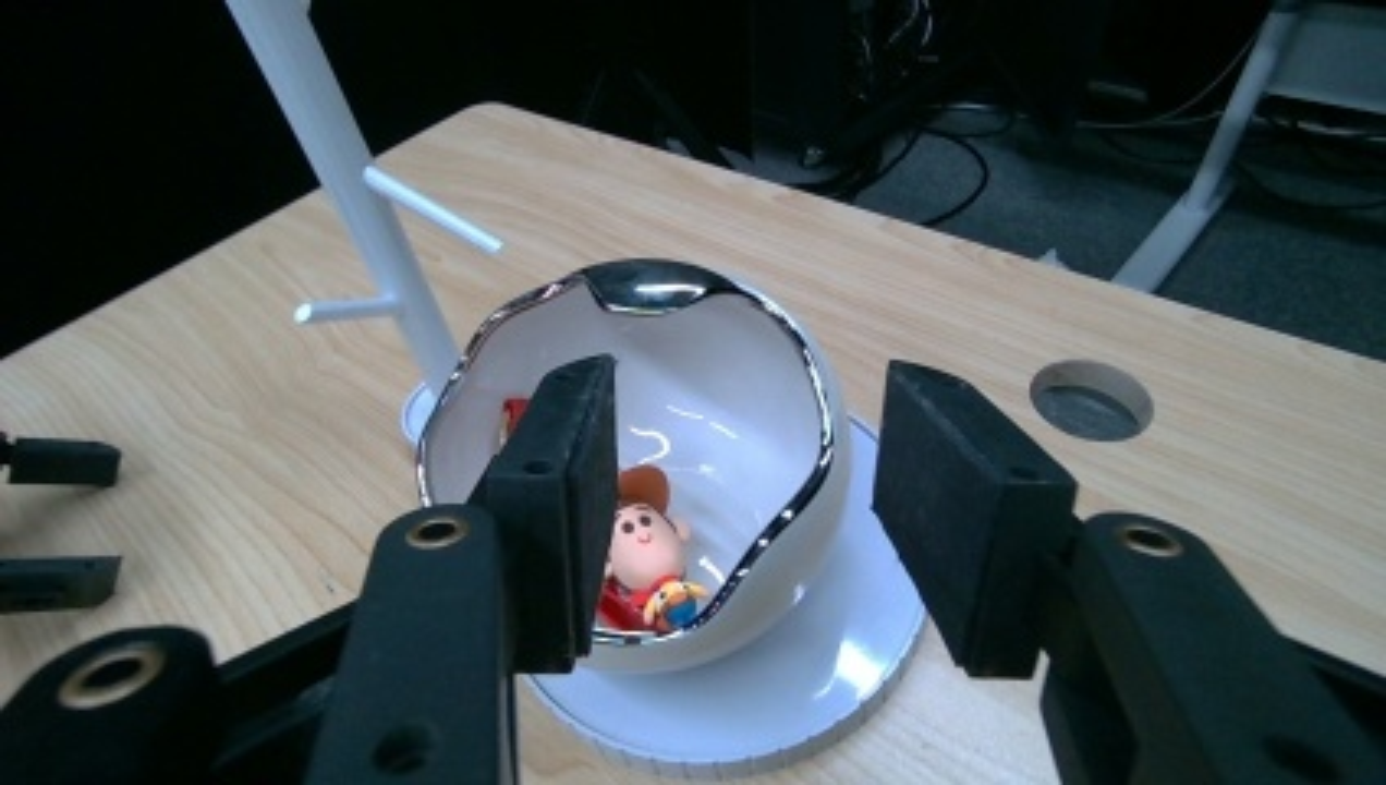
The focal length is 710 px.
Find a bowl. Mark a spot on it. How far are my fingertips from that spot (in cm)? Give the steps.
Where the fingertips would meet: at (747, 433), depth ≈ 11.2 cm
Bowl: at (733, 443), depth ≈ 26.6 cm
Forward = object depth - fingertip depth = 26.6 - 11.2 = 15.4 cm
Right of the fingertips ≈ 0.7 cm
Down from the fingertips ≈ 1.3 cm
Total distance = sqrt(forward^2 + right^2 + down^2) = sqrt(15.4^2 + 0.7^2 + 1.3^2) = 15.5 cm
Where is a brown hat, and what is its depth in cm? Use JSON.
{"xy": [642, 482], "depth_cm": 24.9}
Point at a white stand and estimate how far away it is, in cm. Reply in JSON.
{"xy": [302, 103], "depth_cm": 22.9}
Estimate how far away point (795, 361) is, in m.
0.22
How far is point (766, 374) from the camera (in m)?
0.24
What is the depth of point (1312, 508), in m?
0.26
